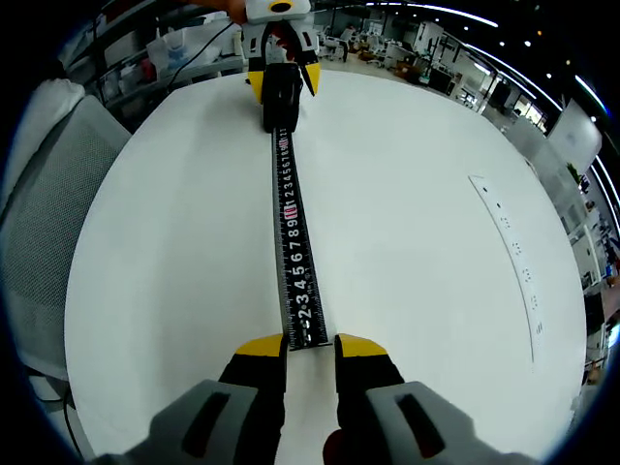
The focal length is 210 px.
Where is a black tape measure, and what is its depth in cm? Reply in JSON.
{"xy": [302, 309], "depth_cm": 12.4}
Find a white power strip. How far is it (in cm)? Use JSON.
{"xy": [485, 188], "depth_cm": 23.8}
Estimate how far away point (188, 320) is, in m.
0.122
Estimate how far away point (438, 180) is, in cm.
22.1
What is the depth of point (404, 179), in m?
0.212
